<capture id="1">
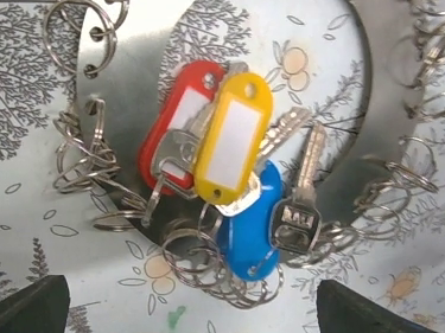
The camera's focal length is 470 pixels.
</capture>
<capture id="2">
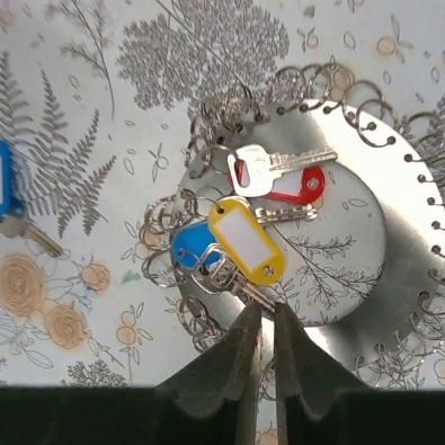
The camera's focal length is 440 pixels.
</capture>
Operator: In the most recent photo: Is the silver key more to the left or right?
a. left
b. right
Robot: a
